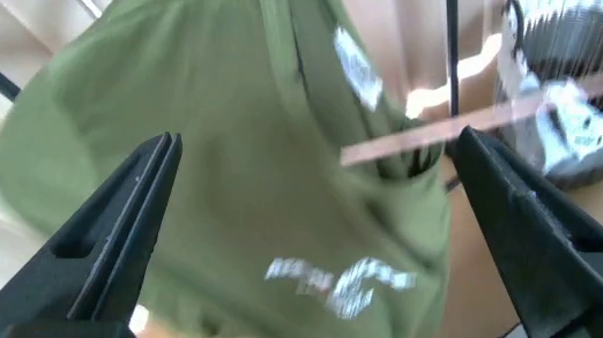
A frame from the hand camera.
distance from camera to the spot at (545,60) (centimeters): 119.5
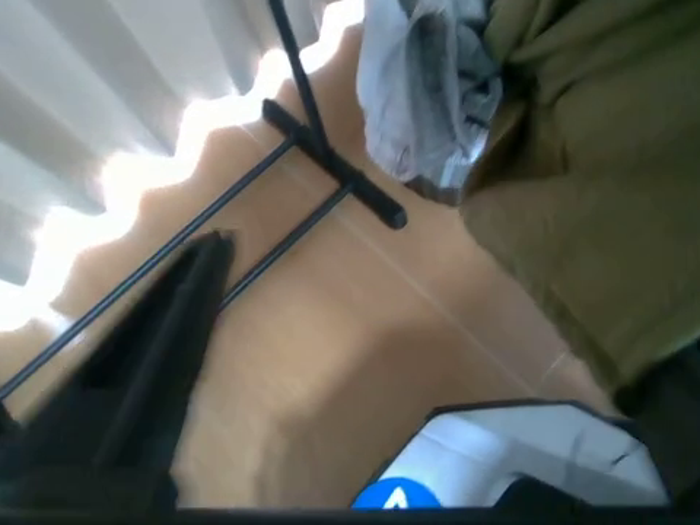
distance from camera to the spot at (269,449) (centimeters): 78.3
